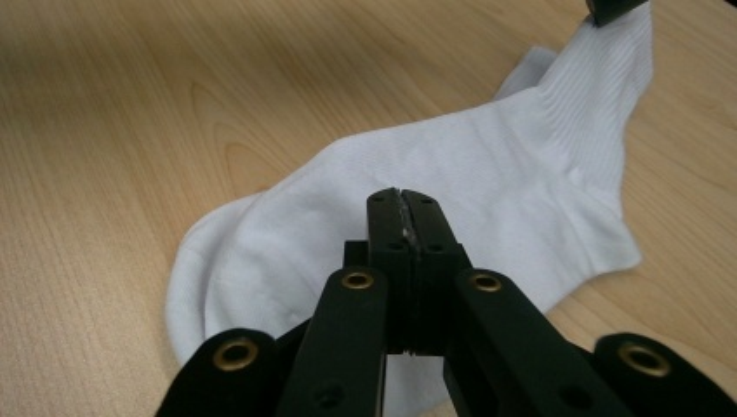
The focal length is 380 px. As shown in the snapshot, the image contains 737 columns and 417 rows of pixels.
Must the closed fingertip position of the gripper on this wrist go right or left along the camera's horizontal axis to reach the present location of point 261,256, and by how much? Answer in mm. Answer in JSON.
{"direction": "left", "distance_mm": 46}

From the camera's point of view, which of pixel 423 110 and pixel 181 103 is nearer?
pixel 181 103

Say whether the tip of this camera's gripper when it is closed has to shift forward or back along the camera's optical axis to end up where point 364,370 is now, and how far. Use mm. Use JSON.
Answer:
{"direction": "back", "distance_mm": 60}

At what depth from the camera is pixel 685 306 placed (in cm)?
17.0

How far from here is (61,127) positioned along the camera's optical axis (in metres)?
0.172

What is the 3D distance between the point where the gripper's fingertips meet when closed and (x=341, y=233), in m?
0.041

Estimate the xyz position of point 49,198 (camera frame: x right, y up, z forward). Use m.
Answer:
(-0.130, 0.004, 0.153)

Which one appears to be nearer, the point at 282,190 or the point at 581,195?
the point at 282,190

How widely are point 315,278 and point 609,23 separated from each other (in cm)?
18.6

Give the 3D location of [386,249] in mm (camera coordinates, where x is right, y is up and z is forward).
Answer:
(4, -9, 79)

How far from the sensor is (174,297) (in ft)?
0.447

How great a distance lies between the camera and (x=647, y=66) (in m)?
0.215

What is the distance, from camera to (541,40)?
26.9 centimetres

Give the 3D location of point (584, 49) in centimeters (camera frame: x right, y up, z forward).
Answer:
(11.1, 8.1, 19.1)

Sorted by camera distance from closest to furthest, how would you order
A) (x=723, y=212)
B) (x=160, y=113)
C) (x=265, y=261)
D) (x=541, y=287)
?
(x=265, y=261) → (x=541, y=287) → (x=160, y=113) → (x=723, y=212)

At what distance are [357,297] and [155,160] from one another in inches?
5.66

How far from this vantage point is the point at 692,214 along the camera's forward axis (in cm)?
20.1

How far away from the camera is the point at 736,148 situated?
9.30 inches

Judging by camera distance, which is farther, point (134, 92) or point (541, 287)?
point (134, 92)

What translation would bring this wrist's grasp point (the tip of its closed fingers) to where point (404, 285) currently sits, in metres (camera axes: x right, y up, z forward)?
(-0.001, -0.010, -0.034)

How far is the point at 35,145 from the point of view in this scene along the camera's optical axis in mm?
165

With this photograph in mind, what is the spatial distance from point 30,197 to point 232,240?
0.301 feet

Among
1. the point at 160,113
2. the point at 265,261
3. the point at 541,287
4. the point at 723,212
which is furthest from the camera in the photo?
the point at 723,212

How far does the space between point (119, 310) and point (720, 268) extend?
267 millimetres

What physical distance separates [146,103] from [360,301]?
0.175m

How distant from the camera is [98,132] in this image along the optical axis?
0.173 metres

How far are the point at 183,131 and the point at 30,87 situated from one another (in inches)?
3.02
